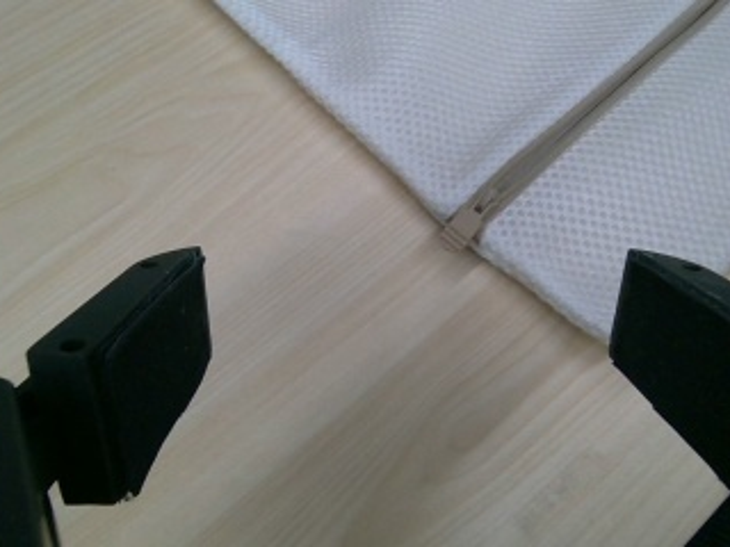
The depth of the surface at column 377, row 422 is 6.9 in.
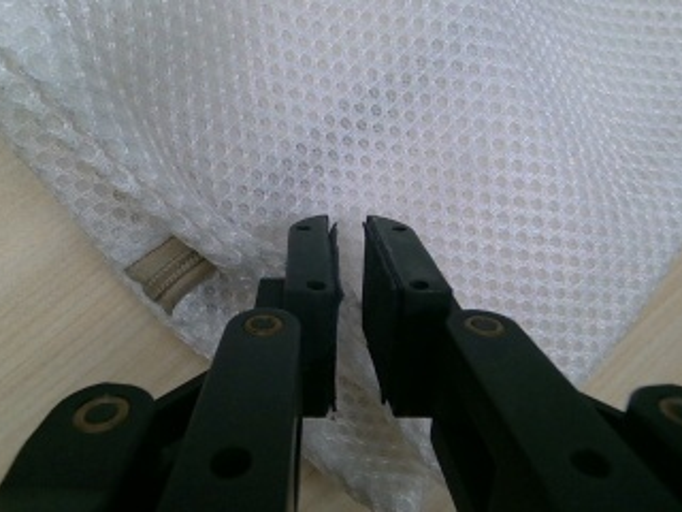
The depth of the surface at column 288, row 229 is 4.1 in.
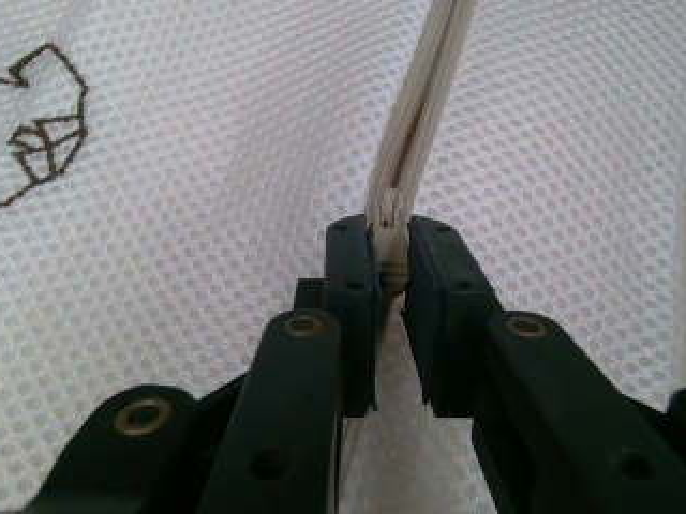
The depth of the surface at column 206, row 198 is 5.2 in.
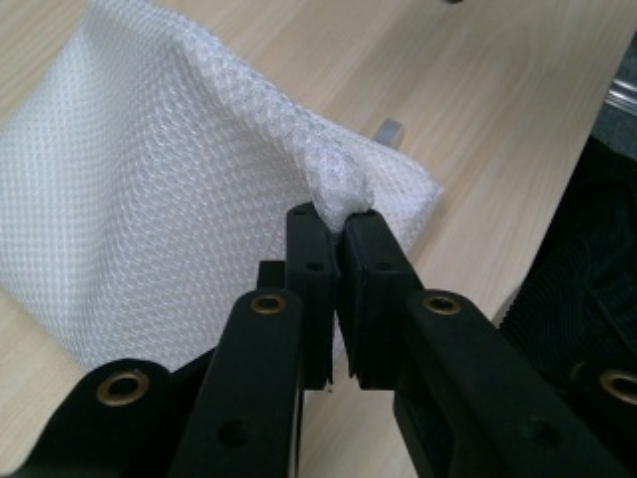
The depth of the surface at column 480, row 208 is 8.8 in.
